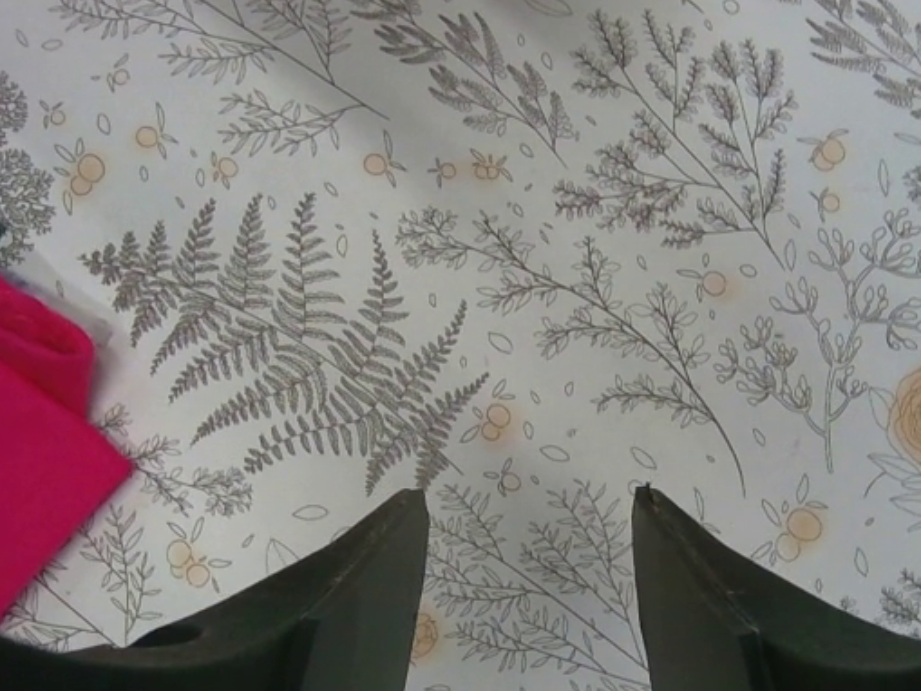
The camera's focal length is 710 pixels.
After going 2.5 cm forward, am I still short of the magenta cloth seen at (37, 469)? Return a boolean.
True

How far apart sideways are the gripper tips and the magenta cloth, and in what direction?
17 cm to the left

